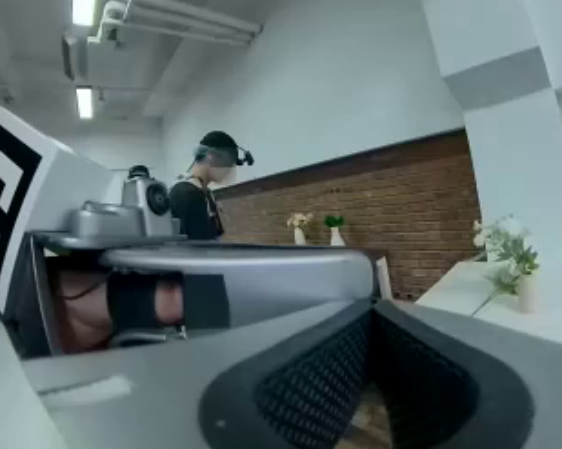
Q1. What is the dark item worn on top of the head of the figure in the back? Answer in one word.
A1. Cap

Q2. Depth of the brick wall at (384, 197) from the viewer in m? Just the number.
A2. 1.63

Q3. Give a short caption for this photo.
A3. Gripper view of a room with flower vases

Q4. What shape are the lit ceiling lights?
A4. Rectangular

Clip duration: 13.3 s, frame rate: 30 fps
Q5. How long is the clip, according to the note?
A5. The clip is 13.3 seconds long.

